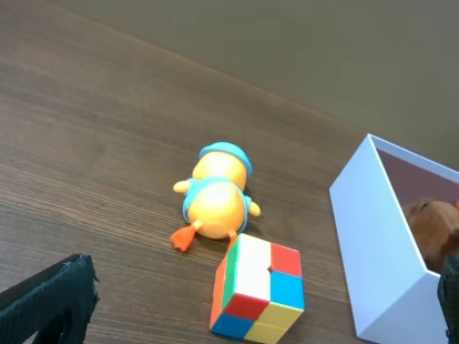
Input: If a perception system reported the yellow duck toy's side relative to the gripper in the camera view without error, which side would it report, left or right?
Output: left
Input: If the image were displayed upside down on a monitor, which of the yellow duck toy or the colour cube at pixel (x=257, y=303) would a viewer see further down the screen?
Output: the yellow duck toy
